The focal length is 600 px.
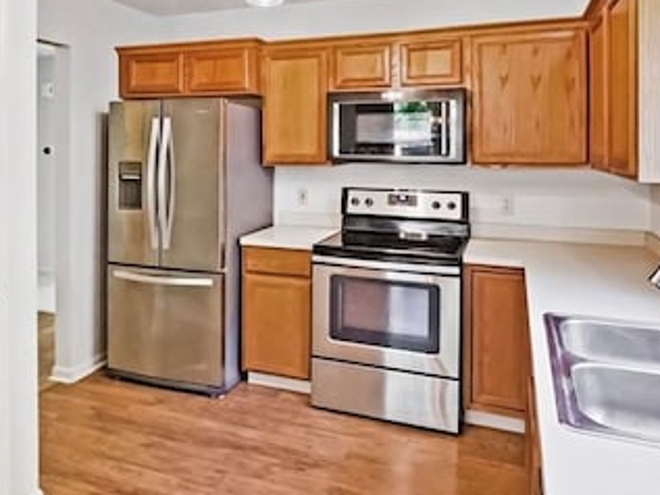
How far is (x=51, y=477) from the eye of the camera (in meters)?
2.62

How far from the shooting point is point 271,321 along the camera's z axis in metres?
3.60

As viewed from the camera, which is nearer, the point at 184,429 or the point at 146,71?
the point at 184,429

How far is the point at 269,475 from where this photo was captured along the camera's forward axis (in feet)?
9.06

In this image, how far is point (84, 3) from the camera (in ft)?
11.2

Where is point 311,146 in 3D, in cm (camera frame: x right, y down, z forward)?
(-13, -64, 368)

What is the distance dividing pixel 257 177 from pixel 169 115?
2.41 ft

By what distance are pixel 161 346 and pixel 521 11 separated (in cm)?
293

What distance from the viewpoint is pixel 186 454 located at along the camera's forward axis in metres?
2.88

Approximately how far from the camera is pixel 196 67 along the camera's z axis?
3650 millimetres

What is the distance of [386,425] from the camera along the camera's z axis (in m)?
3.32

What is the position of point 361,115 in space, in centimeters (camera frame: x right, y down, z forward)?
(17, -80, 352)

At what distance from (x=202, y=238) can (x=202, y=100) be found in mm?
801

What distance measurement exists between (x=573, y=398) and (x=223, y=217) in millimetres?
2345

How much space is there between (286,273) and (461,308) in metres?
0.99

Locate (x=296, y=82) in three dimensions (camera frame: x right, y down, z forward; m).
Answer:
(-0.22, -1.05, 3.64)

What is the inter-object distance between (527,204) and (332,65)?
1.44 meters

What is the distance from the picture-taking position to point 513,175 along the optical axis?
3707mm

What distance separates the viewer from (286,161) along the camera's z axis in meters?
3.76
